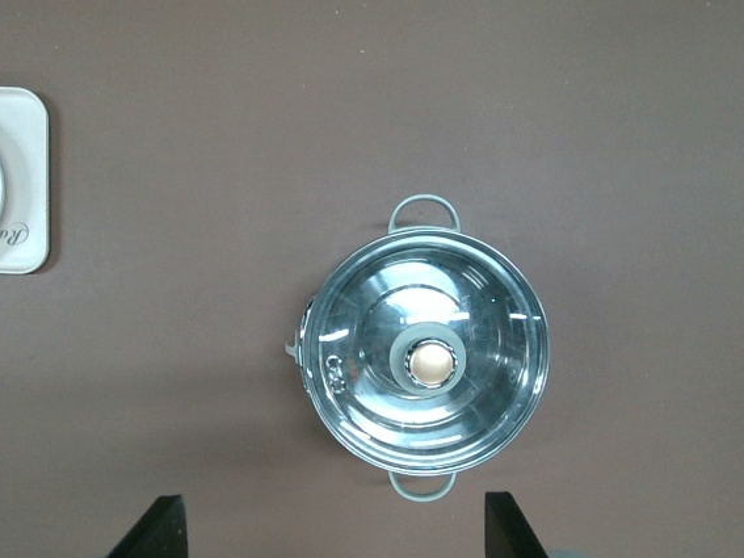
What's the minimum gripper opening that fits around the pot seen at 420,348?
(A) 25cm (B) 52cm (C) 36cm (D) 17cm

(A)

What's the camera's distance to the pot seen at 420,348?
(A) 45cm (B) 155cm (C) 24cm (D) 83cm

(A)

